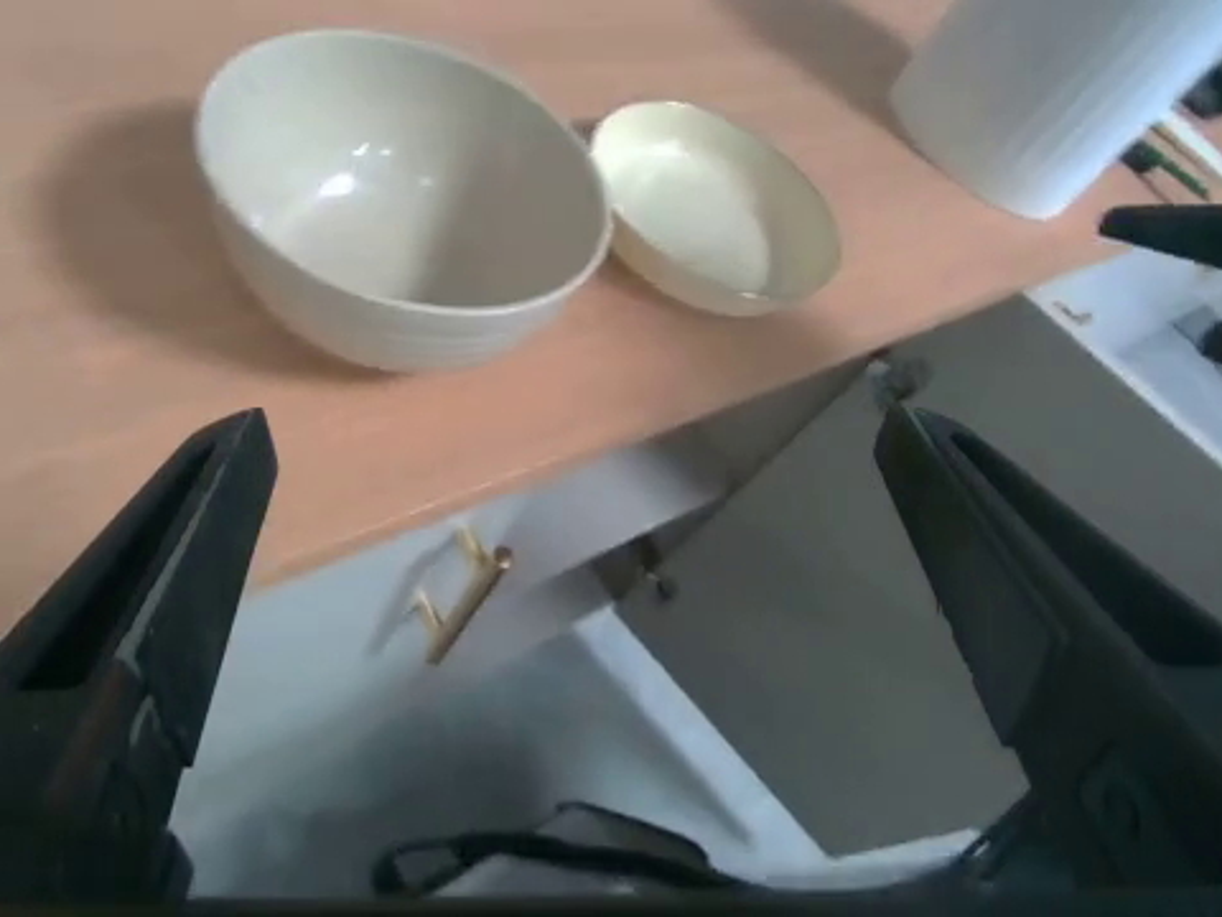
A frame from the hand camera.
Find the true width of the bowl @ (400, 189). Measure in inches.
5.5 in

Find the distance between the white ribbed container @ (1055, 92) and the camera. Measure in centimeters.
49.9 cm

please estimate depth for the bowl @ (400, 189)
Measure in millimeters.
349 mm

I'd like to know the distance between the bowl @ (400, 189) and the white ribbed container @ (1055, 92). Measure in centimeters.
41.8 cm

